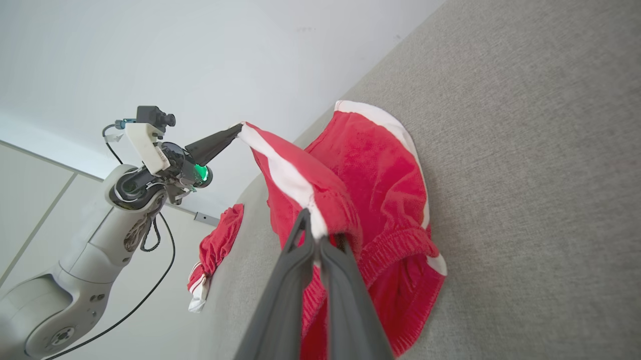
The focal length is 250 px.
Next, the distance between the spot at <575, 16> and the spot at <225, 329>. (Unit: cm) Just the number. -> 51.4
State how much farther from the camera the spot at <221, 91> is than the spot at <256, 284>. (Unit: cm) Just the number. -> 38.3
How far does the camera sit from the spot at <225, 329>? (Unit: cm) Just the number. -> 37.9
